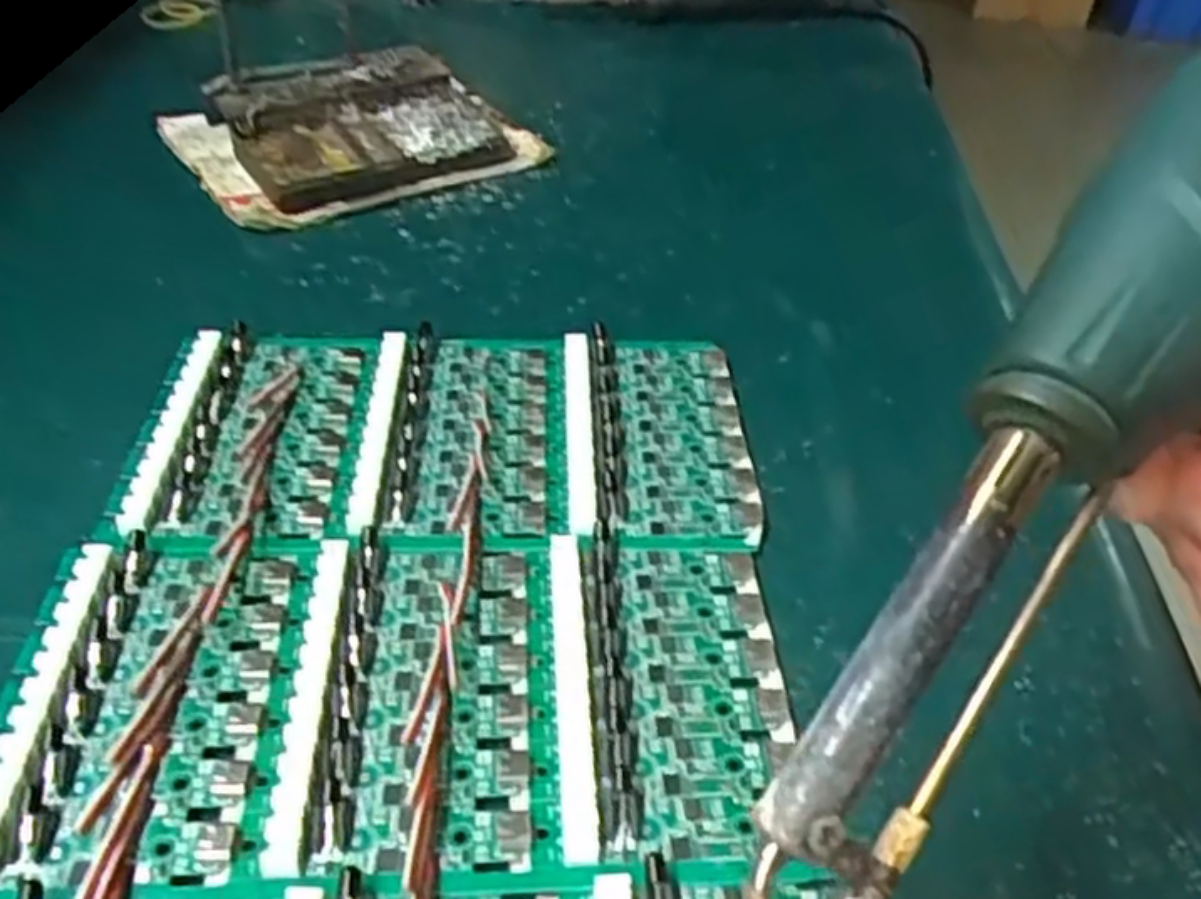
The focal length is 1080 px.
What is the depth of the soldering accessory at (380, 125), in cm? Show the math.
Edge pixels: (156, 117), (554, 152)
True span: about 18.5 cm
Span in pixels = sqrt((554 - 156)^2 + (152 - 117)^2) = 400 px
Distance = focal length * true span / span in pixels = 1080 * 18.5 / 400 = 50.0 cm
